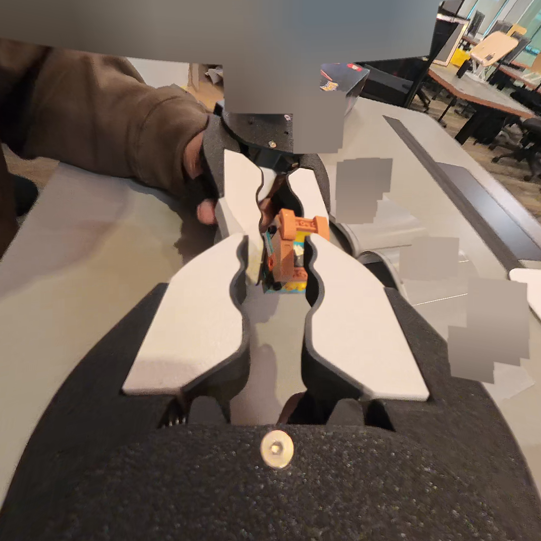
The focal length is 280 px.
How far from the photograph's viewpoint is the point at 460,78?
209.7cm

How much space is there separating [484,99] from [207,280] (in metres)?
2.594

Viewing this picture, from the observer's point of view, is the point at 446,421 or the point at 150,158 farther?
the point at 150,158

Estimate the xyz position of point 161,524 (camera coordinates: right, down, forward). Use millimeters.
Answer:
(-16, 37, 44)

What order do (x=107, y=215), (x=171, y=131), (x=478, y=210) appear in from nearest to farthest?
(x=171, y=131) → (x=107, y=215) → (x=478, y=210)

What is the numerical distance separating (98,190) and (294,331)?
0.243 meters

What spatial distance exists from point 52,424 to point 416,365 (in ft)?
0.267

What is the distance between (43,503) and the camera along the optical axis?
0.049 meters

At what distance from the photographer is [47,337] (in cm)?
19.7

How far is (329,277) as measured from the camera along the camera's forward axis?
3.87 inches

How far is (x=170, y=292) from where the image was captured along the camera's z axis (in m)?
0.091

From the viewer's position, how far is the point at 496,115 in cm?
201.5

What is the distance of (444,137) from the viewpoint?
0.665 meters

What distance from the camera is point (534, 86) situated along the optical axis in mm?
3265

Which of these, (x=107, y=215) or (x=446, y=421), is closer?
(x=446, y=421)

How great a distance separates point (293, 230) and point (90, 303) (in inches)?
6.72

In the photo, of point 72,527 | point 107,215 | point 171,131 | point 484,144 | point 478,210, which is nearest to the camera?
point 72,527

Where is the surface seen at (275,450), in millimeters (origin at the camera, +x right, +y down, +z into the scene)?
(1, 33, 54)

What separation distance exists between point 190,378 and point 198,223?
9.60 inches

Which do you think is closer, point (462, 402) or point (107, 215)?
point (462, 402)

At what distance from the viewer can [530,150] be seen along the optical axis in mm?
3152

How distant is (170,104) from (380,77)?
2.299m

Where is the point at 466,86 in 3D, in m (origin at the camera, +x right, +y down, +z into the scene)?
(1.451, -1.366, 1.947)
